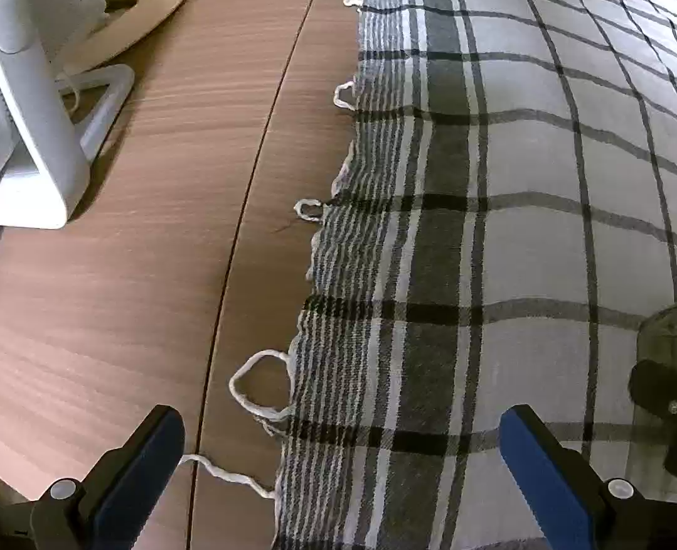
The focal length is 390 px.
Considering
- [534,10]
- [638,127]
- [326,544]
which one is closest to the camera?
[326,544]

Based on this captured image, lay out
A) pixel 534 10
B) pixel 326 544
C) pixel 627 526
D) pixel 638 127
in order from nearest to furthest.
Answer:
pixel 627 526 → pixel 326 544 → pixel 638 127 → pixel 534 10

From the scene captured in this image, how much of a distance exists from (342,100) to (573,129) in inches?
5.15

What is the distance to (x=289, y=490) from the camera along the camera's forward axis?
0.143 metres

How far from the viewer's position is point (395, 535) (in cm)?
13.0

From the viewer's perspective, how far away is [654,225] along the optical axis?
0.512 feet

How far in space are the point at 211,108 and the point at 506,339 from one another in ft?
0.679

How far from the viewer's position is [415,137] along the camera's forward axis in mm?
180

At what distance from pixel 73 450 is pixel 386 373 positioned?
0.175 metres

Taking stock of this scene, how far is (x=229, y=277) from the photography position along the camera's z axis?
177mm

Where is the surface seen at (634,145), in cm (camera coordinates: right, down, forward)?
(17.5, -8.1, 17.1)

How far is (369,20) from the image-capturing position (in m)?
0.217

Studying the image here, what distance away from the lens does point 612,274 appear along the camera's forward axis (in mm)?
152

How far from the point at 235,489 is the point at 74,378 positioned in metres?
0.110

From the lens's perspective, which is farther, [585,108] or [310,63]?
[310,63]

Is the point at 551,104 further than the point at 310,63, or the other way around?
the point at 310,63

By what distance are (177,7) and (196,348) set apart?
12.01 inches

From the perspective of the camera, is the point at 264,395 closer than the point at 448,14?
Yes

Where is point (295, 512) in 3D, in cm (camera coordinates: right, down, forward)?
(-1.8, 9.9, 14.0)

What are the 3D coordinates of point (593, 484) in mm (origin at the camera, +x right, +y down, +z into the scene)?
(56, 45, 61)

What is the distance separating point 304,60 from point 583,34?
0.207 meters

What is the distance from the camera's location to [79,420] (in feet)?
0.537

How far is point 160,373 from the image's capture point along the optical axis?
6.56 inches
